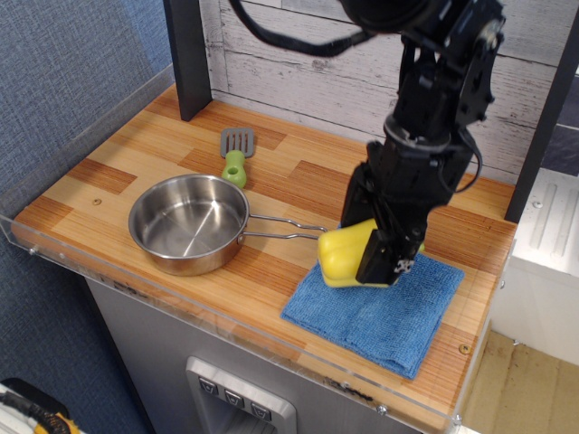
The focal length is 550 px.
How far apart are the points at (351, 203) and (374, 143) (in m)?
0.05
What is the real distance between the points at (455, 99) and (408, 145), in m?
0.04
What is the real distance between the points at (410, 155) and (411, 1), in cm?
12.1
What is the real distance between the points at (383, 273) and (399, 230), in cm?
4.1
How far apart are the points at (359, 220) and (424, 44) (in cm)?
17.5
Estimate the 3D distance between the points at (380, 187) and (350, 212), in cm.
5.5
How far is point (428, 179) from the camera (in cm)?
33.9
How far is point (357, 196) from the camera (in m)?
0.39
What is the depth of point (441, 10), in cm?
24.8
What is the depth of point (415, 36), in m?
0.25
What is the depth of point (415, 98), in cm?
31.0
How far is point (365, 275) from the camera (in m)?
0.36
